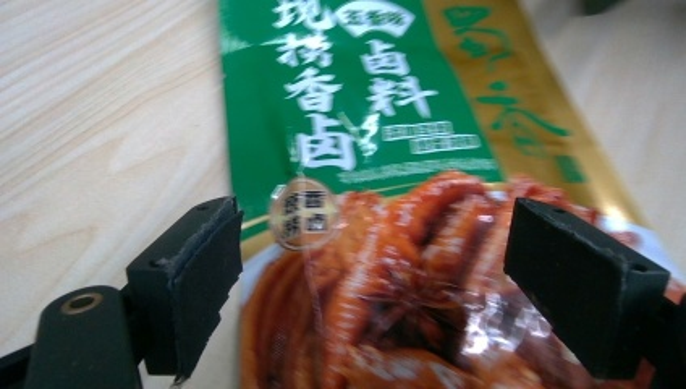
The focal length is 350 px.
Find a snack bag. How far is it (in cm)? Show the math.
Location: (406, 125)
Edges: (237, 193), (623, 193)
Apparent size = 623 - 237 = 386 px
True size ~ 15.6 cm
Depth = focal length * true size / apparent size = 350 * 15.6 / 386 = 14.1 cm
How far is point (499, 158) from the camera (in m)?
0.14
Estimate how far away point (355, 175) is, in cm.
12.6
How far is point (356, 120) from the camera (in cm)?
13.9
